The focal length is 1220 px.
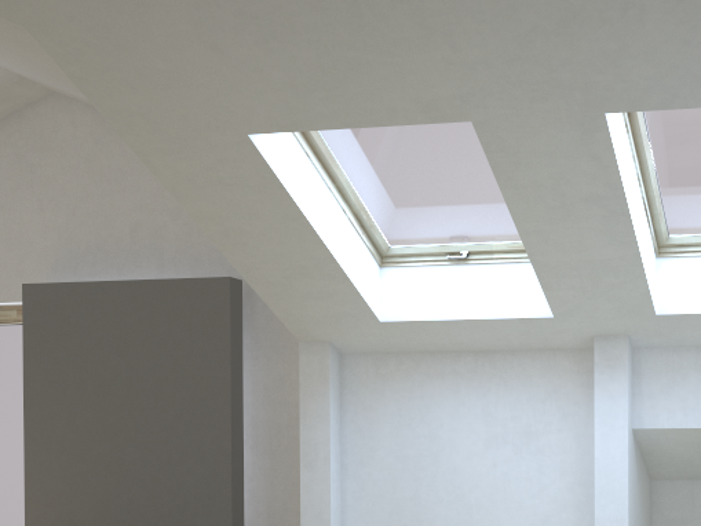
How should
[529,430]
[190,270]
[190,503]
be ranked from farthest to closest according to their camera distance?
1. [190,270]
2. [190,503]
3. [529,430]

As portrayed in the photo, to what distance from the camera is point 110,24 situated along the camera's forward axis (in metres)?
5.32

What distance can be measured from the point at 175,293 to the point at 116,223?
91 cm

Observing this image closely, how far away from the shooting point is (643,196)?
6.28 m

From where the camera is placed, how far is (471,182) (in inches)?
260

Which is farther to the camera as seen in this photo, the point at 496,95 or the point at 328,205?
the point at 328,205

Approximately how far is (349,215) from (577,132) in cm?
184

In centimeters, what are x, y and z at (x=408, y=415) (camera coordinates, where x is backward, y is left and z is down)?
(-760, -35, 93)

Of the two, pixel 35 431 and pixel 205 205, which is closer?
pixel 205 205

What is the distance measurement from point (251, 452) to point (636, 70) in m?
4.81

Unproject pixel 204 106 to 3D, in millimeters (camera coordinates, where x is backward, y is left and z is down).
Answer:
(-5710, 617, -663)

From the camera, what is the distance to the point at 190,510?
340 inches

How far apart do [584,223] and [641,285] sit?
0.67 m

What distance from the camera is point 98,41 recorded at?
17.8 ft

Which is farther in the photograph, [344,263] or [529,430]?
[529,430]

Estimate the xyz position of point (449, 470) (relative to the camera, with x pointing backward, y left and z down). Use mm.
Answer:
(-7457, -592, 1260)

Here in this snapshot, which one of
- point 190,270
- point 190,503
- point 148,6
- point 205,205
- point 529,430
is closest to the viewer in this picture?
point 148,6

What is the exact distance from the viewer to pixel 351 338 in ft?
24.9

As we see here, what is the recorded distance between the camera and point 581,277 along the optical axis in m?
6.51

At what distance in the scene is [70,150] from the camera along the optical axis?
9.70 metres

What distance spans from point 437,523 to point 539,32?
11.7 ft

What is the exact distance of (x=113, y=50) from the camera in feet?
17.9

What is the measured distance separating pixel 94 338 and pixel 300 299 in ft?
7.89
